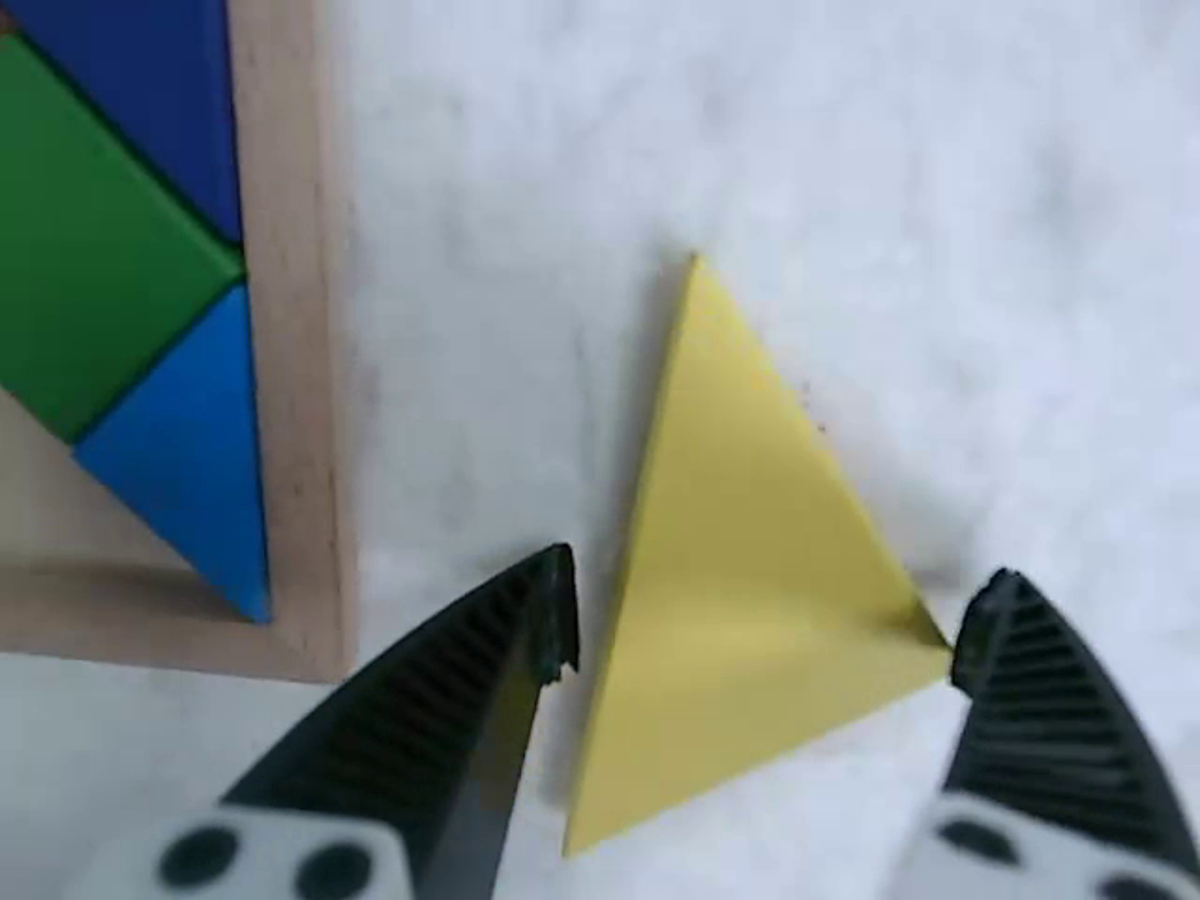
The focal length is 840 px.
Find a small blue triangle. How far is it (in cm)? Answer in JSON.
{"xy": [173, 449], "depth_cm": 10.8}
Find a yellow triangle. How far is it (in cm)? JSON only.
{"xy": [773, 623], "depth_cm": 11.8}
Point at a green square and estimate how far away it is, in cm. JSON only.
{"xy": [109, 267], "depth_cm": 10.0}
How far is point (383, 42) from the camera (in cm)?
9.8
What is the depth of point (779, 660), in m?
0.119
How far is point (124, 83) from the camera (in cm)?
9.4
